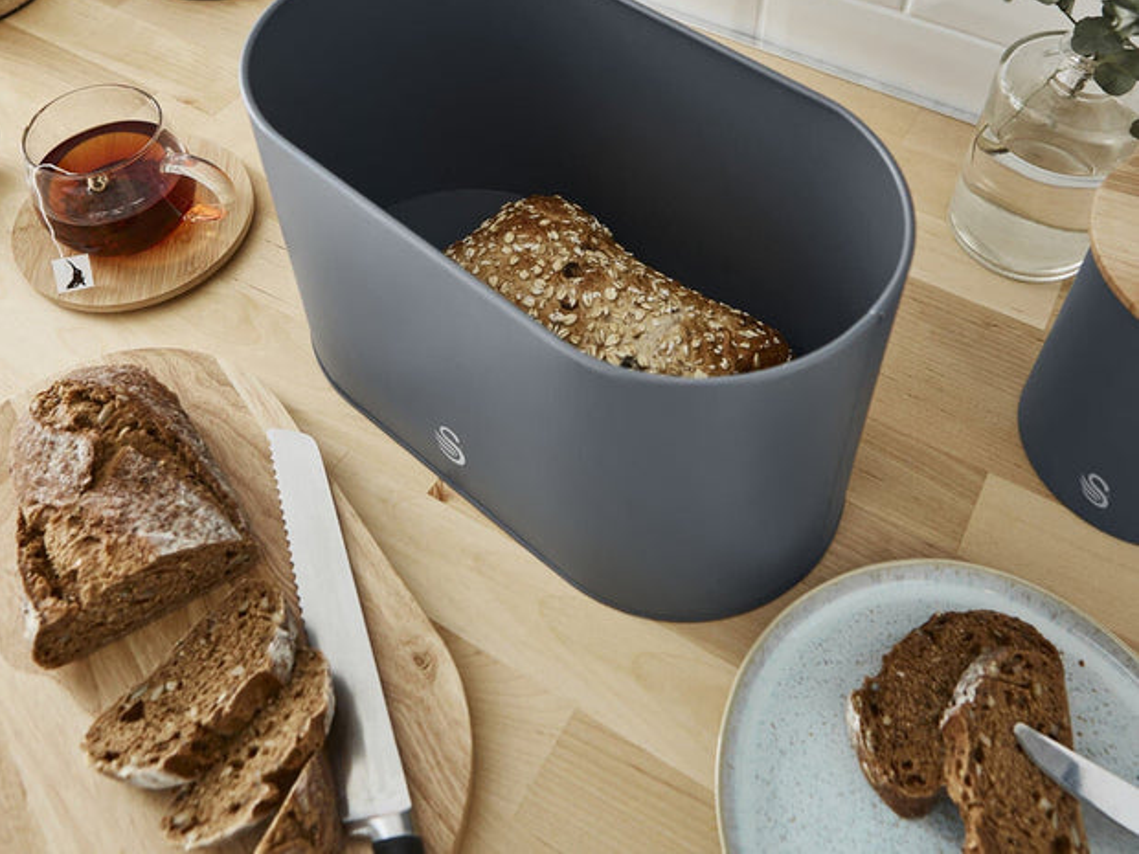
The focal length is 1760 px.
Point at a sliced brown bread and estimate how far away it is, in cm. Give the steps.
Pixel: (114, 509)
Opposite edges: (107, 641), (122, 366)
Size in the image = √((122 - 107)² + (641 - 366)²) = 275 px
True size ≈ 13.4 cm
Depth = focal length × true size / size in the image = 1760 × 13.4 / 275 = 85.8 cm
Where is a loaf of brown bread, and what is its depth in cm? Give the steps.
Pixel: (608, 294)
Opposite edges: (473, 232), (781, 360)
Size in the image = √((781 - 473)² + (360 - 232)²) = 334 px
True size ≈ 17.0 cm
Depth = focal length × true size / size in the image = 1760 × 17.0 / 334 = 89.6 cm
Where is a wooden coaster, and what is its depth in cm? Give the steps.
Pixel: (147, 265)
Opposite edges: (28, 281), (250, 219)
Size in the image = √((250 - 28)² + (281 - 219)²) = 230 px
True size ≈ 13.3 cm
Depth = focal length × true size / size in the image = 1760 × 13.3 / 230 = 101.8 cm
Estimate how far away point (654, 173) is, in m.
0.931
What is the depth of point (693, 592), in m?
0.829
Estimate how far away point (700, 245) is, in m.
0.937
